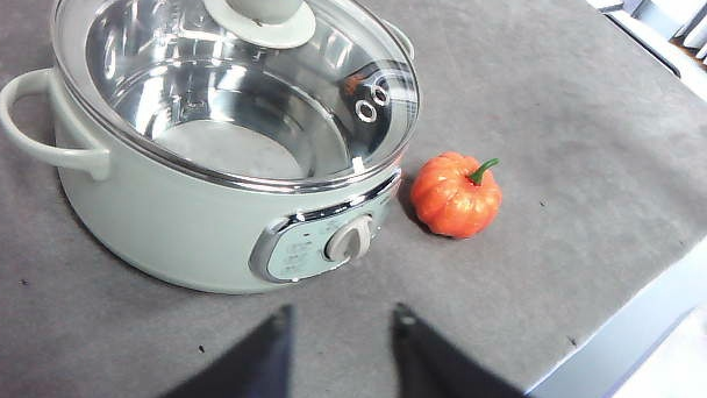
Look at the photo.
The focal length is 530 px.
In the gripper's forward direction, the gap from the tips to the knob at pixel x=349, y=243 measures 207 mm.
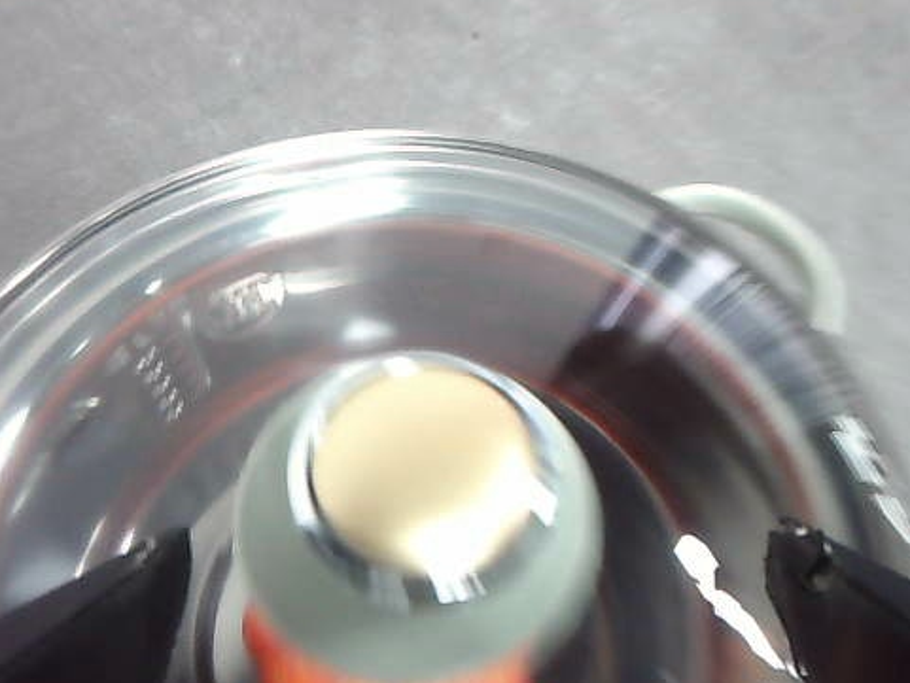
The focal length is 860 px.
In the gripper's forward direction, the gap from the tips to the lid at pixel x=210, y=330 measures 127 mm.
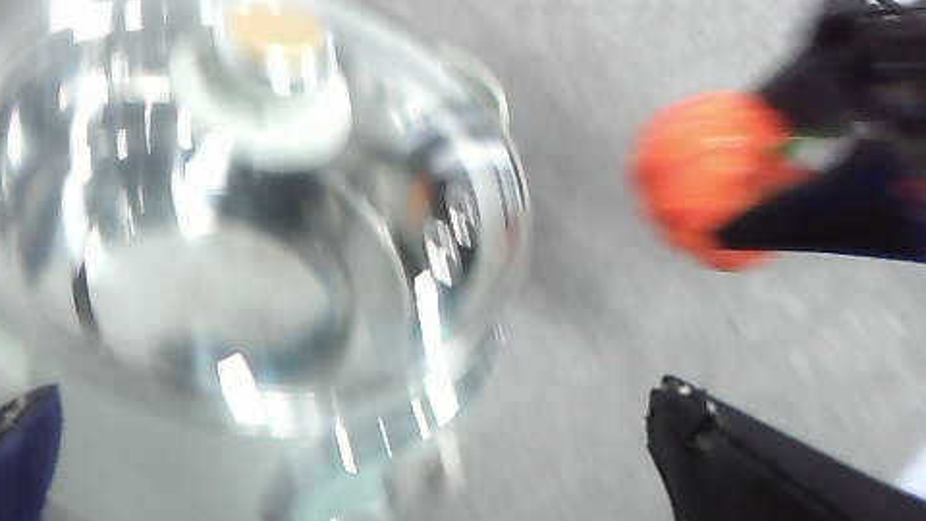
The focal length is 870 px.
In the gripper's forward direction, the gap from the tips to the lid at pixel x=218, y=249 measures 340 mm.
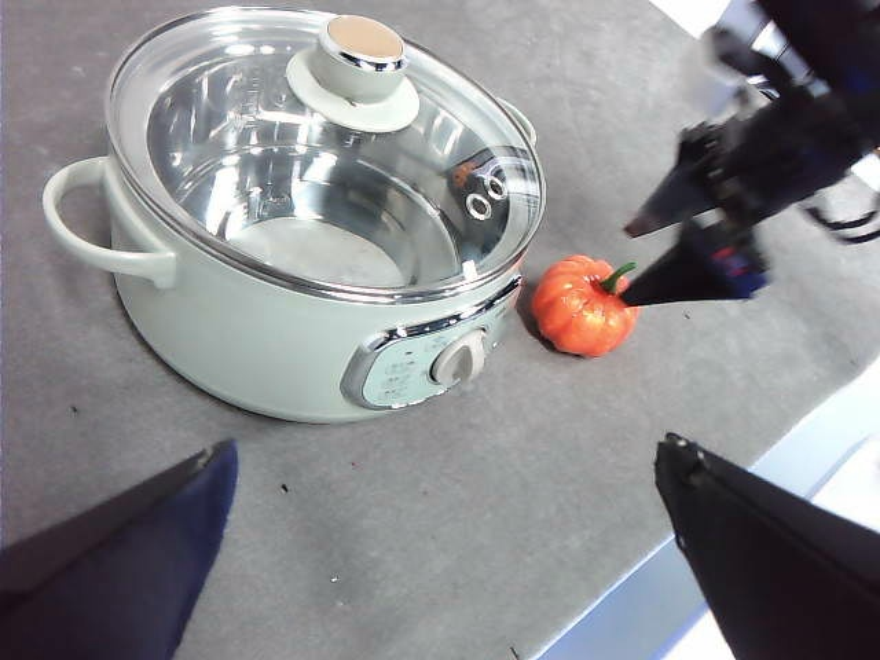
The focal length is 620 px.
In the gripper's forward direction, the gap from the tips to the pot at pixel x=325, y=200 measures 372 mm.
